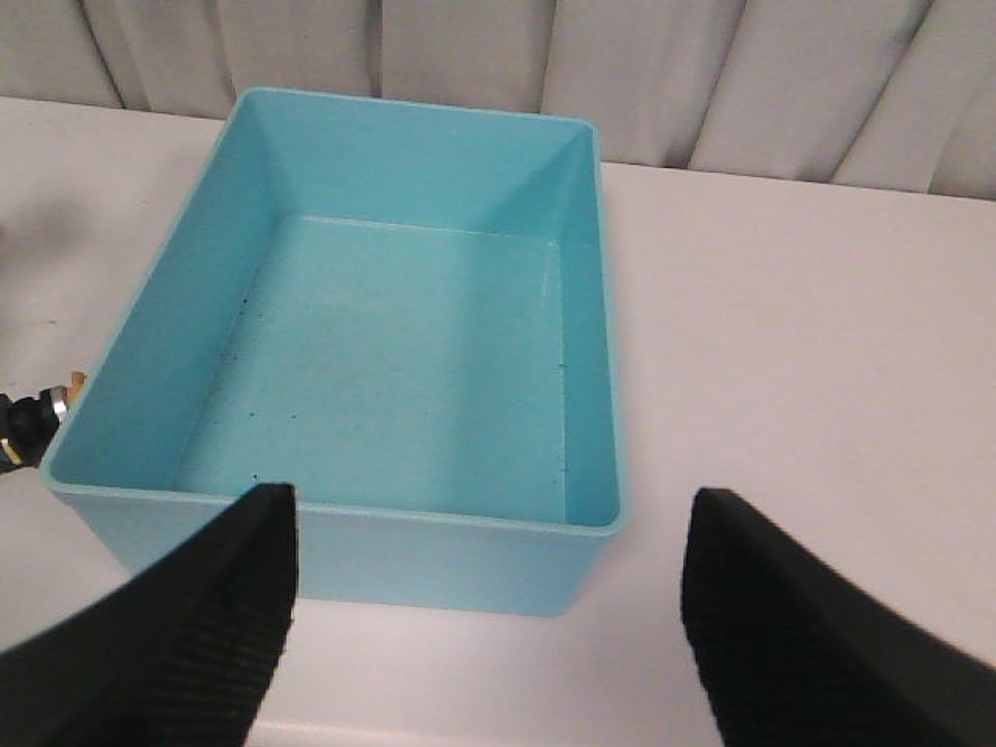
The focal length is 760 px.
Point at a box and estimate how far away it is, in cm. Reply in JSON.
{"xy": [364, 326], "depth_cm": 50.8}
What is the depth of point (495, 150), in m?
0.526
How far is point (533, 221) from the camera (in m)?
0.571
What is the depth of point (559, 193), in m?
0.548
